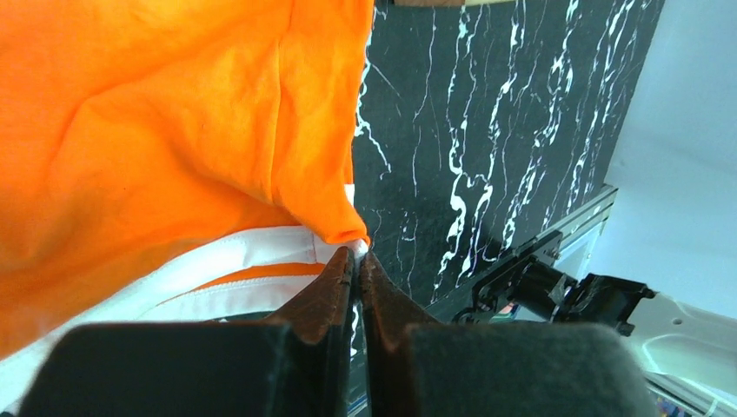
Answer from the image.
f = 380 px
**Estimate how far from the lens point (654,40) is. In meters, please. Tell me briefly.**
Approximately 0.524 m.

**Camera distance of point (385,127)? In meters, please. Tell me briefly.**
Roughly 0.240 m from the viewpoint.

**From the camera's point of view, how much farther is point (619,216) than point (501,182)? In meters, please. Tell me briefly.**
I'd say 0.279 m.

